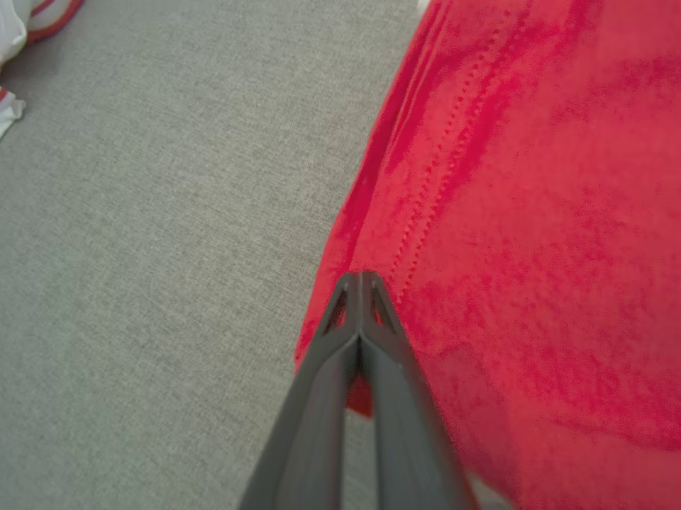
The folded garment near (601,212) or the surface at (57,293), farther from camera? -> the surface at (57,293)
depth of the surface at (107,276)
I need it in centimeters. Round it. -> roughly 16 cm
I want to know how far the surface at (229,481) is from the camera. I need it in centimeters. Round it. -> roughly 13 cm
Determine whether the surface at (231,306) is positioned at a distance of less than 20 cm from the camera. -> yes
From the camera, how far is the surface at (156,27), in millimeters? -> roughly 201 mm
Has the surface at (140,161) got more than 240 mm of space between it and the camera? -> no
